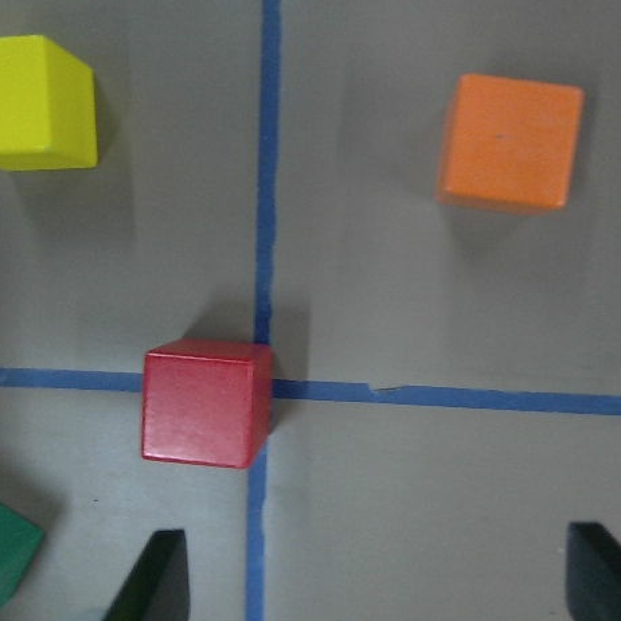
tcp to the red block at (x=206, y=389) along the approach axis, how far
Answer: About 11.1 centimeters, forward only.
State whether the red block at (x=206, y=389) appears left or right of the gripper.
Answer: Left!
